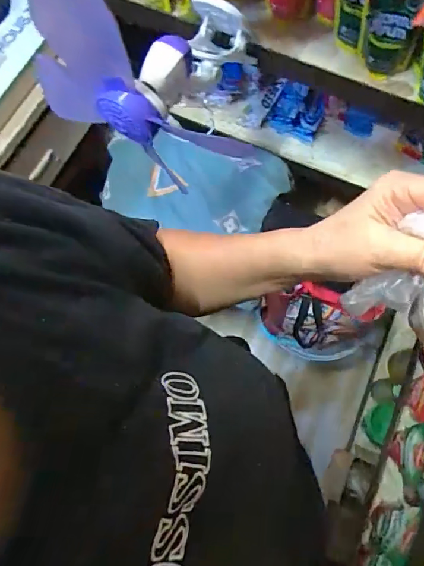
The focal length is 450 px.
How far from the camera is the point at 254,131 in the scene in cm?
100.1

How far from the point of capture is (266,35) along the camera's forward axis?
70.1 cm

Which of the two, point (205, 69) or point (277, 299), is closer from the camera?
point (205, 69)

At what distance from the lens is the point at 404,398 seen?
794mm

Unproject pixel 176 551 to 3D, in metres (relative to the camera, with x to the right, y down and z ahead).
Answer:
(-0.014, 0.128, 0.233)

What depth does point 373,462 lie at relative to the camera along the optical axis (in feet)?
3.168

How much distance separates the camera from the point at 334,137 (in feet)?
3.076

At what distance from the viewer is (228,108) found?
1.003 metres

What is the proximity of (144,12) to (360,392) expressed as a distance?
41.85 inches

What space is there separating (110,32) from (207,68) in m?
0.254

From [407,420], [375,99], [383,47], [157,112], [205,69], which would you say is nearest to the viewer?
[157,112]

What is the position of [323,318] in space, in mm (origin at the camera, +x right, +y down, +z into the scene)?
(237, 71, 906)

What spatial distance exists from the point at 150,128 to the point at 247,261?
257 millimetres

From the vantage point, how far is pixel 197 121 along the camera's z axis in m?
1.049

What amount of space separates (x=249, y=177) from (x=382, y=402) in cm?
63.3

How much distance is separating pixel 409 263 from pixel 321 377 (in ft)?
3.680

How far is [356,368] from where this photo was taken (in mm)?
1259

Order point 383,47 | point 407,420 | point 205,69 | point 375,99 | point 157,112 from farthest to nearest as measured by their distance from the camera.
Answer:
point 375,99
point 407,420
point 205,69
point 383,47
point 157,112

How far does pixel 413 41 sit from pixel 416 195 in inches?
17.48

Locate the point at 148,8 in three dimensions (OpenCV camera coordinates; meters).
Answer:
(-0.102, -0.465, 0.739)

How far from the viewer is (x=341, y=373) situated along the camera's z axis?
4.203 feet

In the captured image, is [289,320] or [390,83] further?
[289,320]
